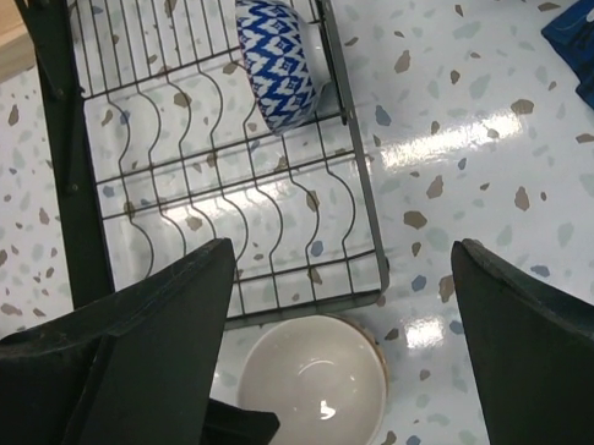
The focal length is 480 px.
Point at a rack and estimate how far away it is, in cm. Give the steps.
Position in the image: (170, 163)
Edge pixels: (48, 129), (342, 61)
Apparent span = sqrt((342 - 48)^2 + (129 - 61)^2) = 302 px
Actual span ≈ 28.5 cm
Distance = focal length * actual span / apparent span = 480 * 28.5 / 302 = 45.3 cm
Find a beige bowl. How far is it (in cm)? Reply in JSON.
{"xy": [315, 371], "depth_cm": 45.4}
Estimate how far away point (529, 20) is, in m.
0.42
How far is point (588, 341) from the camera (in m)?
0.07
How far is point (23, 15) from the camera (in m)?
0.44
